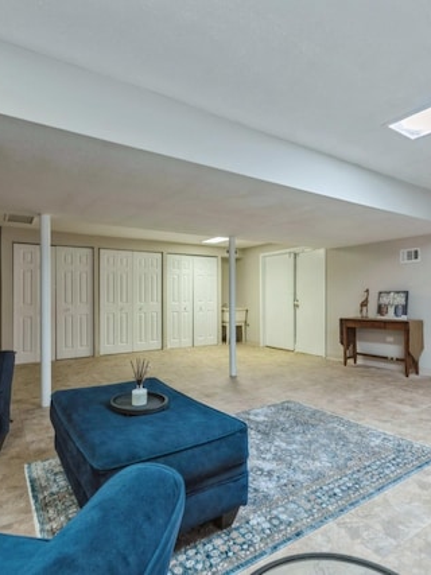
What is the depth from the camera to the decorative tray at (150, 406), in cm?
211.8
